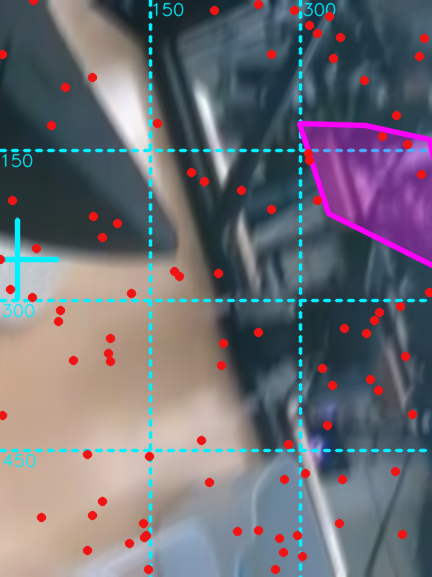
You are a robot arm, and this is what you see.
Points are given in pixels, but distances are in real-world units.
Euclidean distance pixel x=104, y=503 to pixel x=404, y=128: 207 cm
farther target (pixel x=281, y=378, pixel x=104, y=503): Pixel x=281, y=378
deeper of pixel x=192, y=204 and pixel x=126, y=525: Pixel x=192, y=204
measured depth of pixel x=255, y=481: 49 cm
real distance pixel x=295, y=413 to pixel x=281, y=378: 5 cm
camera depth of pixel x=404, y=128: 230 cm
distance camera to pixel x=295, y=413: 80 cm
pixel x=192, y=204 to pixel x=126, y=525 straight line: 41 cm
